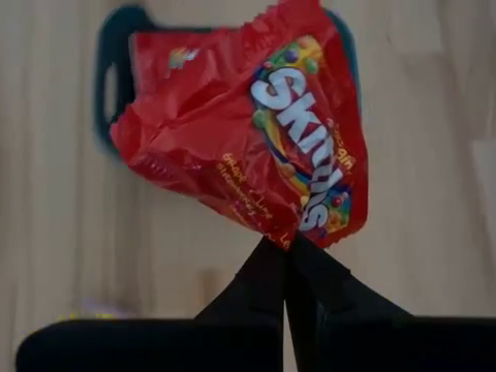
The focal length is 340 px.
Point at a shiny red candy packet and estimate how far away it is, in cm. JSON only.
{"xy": [240, 135], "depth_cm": 8.4}
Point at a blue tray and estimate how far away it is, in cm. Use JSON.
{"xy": [127, 21], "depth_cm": 20.3}
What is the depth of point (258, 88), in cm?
8.6
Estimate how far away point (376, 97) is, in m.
0.265
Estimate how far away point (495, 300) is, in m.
0.243
